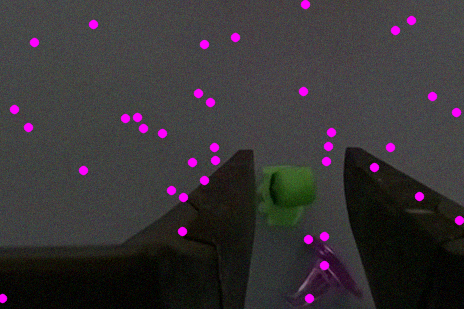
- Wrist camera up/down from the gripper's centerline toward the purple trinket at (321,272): Down.
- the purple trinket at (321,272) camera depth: 127 millimetres.
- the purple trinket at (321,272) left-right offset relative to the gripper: Right: 9 millimetres.
